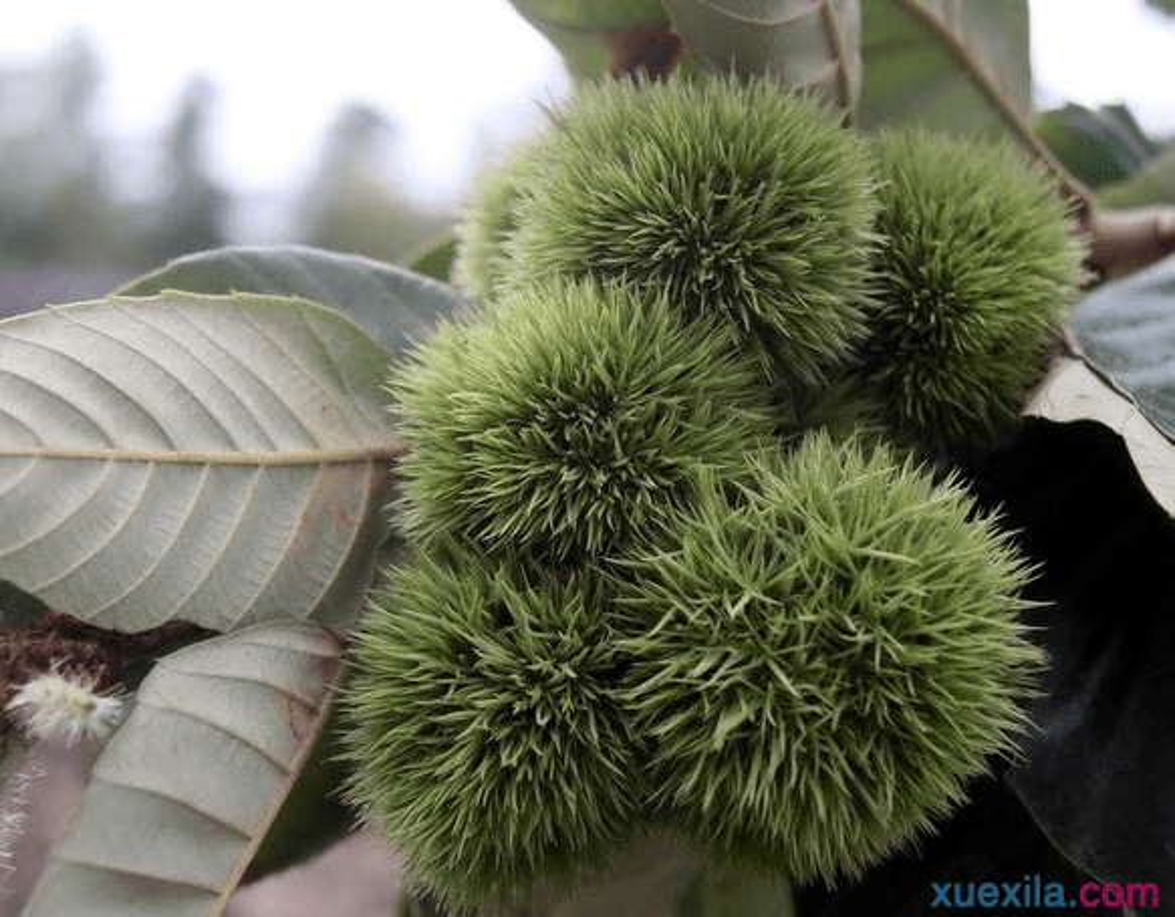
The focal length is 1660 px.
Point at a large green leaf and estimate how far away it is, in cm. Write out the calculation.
Position in the image: (317, 283)
Edges: (123, 287), (462, 307)
Size in the image = √((462 − 123)² + (307 − 287)²) = 340 px
Physical size ≈ 6.0 cm
Depth = focal length × physical size / size in the image = 1660 × 6.0 / 340 = 29.3 cm
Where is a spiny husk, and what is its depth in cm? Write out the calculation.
Position in the image: (821, 660)
Edges: (724, 857), (918, 470)
Size in the image = √((918 − 724)² + (857 − 470)²) = 433 px
Physical size ≈ 5.9 cm
Depth = focal length × physical size / size in the image = 1660 × 5.9 / 433 = 22.6 cm
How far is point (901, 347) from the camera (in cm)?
26.1
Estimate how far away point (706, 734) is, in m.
0.23
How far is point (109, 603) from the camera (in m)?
0.24
